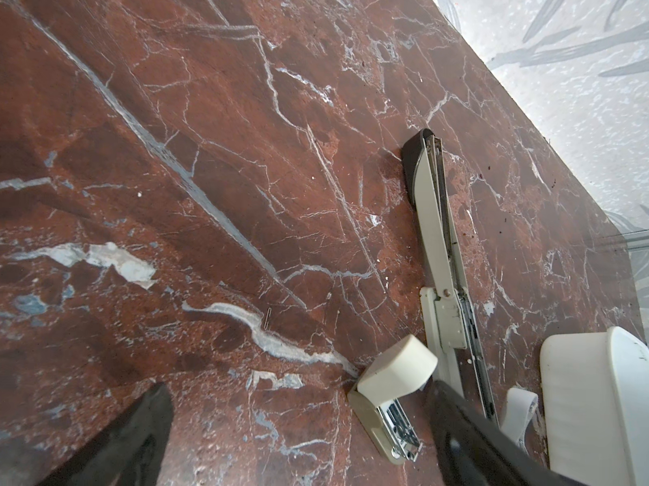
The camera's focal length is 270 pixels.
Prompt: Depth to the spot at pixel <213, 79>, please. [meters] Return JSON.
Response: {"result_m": 0.179}

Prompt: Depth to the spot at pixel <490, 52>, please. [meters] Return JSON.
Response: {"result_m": 0.479}

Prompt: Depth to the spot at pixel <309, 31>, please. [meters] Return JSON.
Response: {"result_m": 0.243}

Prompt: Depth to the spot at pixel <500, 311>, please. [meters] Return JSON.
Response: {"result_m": 0.326}

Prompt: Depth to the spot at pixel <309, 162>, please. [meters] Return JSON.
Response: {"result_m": 0.212}

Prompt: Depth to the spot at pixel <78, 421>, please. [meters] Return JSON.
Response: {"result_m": 0.108}

